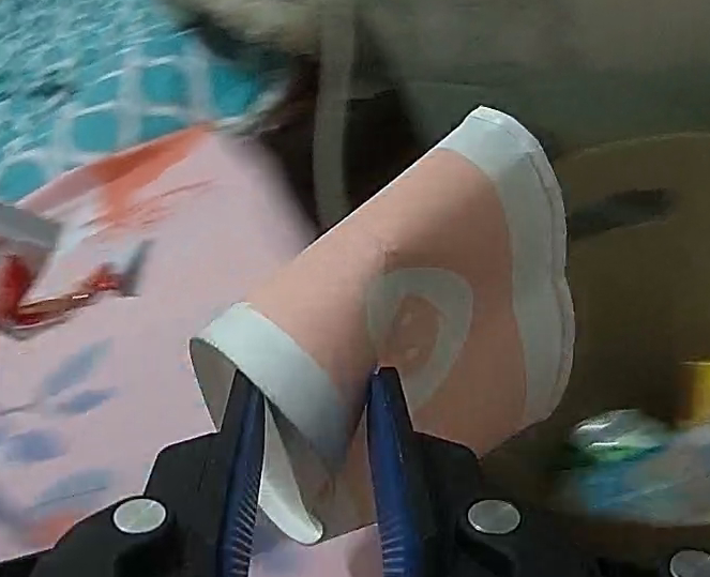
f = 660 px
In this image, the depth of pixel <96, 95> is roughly 0.719m.
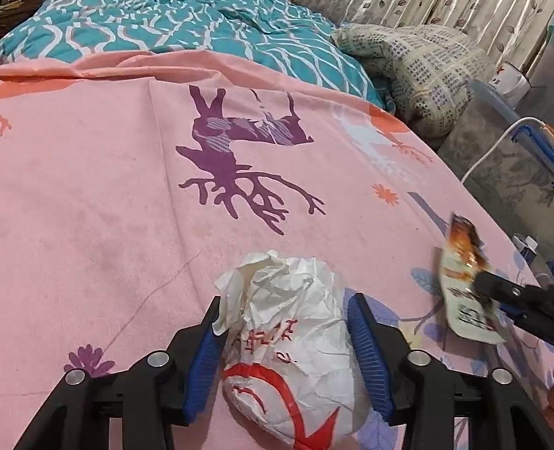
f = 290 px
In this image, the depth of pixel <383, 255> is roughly 0.219m.
